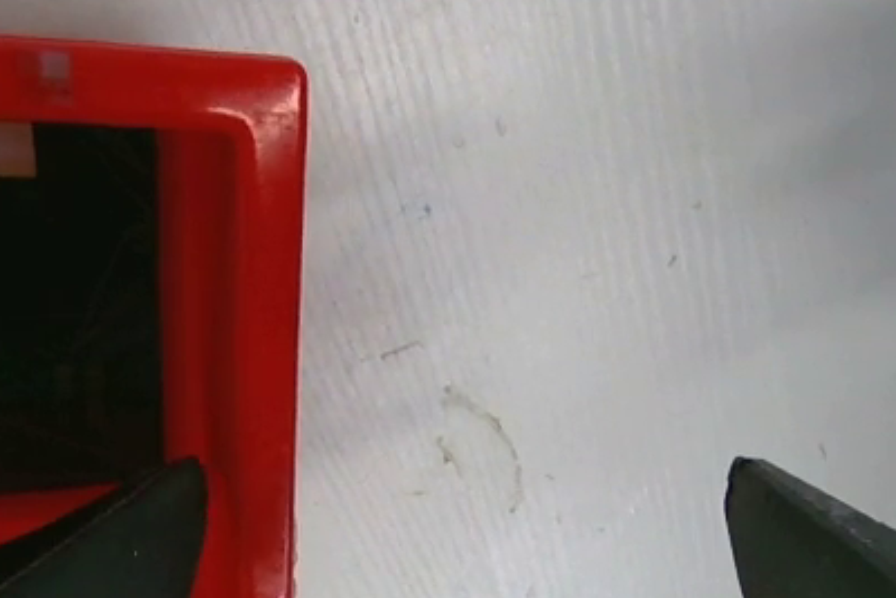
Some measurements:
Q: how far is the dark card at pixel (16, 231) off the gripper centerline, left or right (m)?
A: Left by 0.095 metres
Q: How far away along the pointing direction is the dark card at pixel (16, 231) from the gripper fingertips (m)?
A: Roughly 0.059 metres
